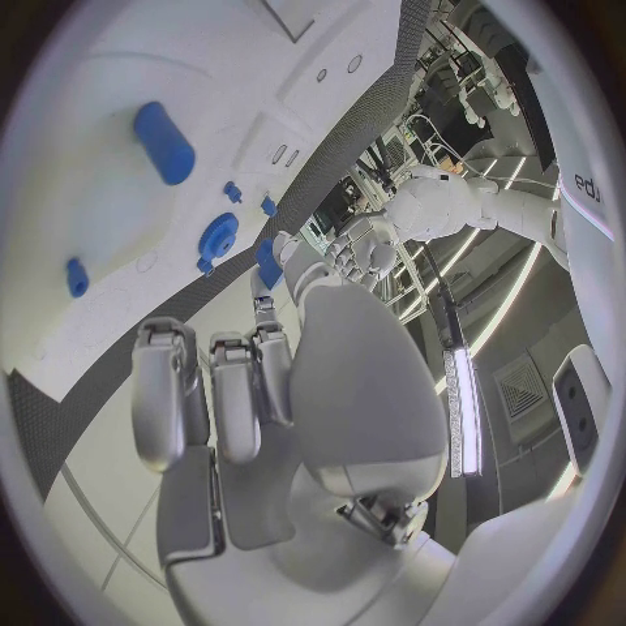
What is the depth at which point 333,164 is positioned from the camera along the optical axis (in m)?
0.399

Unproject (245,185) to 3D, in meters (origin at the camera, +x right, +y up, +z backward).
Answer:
(-0.075, 0.127, -0.190)

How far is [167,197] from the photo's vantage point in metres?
0.100

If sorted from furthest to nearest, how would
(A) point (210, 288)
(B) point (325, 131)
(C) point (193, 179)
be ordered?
(A) point (210, 288) → (B) point (325, 131) → (C) point (193, 179)

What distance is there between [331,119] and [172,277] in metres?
0.281

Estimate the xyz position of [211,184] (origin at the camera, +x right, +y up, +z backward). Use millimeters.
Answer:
(-91, 100, -139)

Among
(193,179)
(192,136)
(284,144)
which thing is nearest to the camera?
(192,136)

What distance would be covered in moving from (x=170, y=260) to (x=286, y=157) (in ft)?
0.572

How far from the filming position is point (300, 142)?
0.194m

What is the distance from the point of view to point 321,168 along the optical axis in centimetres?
36.3

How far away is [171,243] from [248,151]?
10.6 cm

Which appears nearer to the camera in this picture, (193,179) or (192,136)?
(192,136)

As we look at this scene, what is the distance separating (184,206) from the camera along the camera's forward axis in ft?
0.415

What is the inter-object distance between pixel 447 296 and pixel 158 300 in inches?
34.62

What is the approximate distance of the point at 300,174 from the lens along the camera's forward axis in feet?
0.994

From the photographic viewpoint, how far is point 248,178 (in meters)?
0.182

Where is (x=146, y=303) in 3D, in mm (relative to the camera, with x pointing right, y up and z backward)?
(-197, 11, -166)

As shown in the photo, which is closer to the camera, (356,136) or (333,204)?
(356,136)

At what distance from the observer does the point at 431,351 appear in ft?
8.035

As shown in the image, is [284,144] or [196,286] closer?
[284,144]

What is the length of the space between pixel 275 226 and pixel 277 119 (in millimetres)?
313

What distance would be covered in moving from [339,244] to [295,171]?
0.420 feet

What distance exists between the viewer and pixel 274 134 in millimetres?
145
